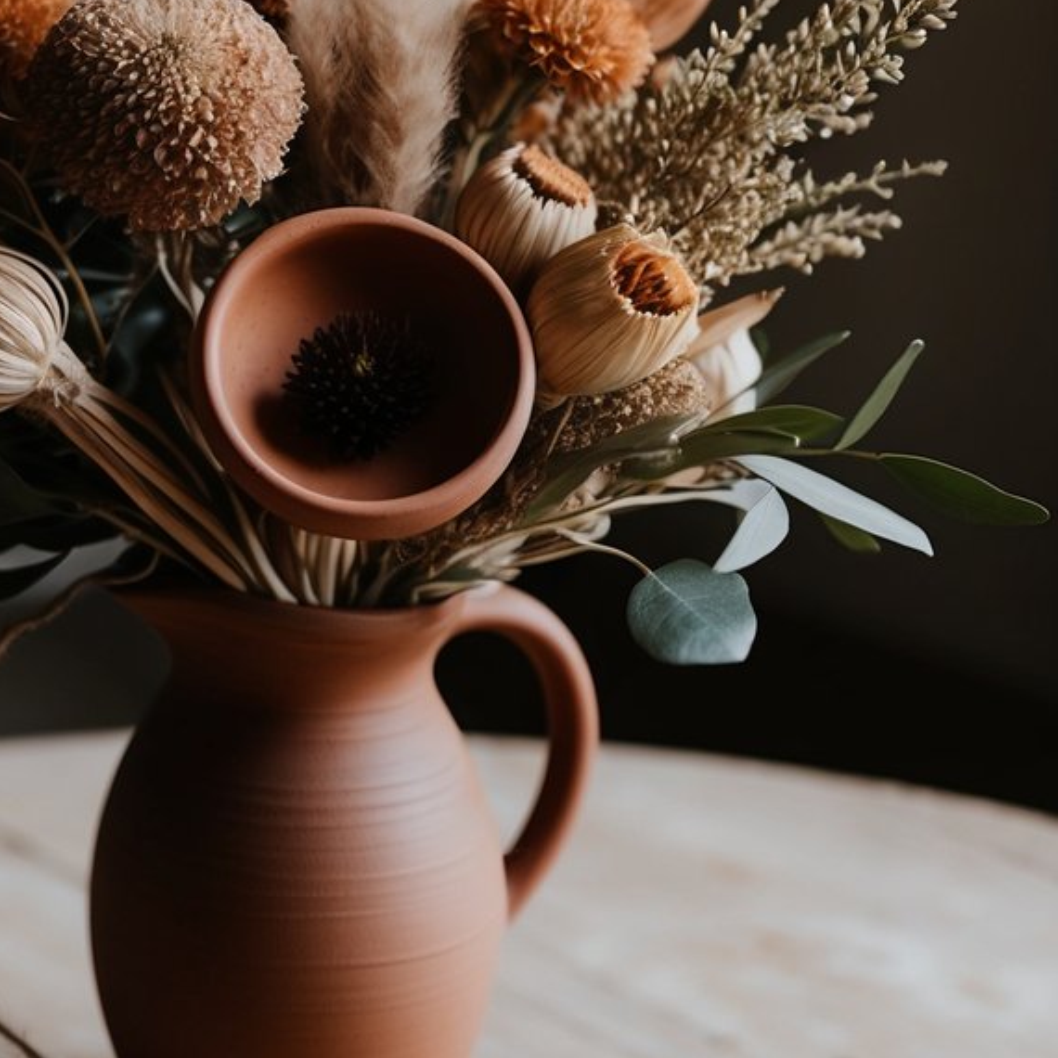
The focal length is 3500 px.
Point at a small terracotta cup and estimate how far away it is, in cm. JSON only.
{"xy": [307, 303], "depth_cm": 104.4}
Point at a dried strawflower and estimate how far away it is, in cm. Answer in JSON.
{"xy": [30, 366], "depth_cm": 103.5}
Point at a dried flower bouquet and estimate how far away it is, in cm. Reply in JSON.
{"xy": [307, 108], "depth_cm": 107.9}
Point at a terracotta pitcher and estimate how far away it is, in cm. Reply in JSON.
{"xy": [312, 882], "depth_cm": 107.7}
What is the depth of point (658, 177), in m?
1.102
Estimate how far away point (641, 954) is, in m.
1.319
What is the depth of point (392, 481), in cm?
102.1
